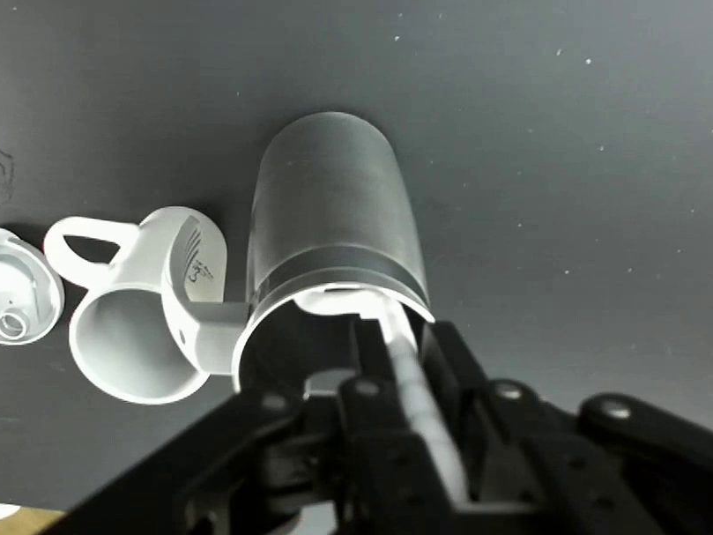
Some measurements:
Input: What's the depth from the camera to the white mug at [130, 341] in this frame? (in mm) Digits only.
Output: 418
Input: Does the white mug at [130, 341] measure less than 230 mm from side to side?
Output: Yep
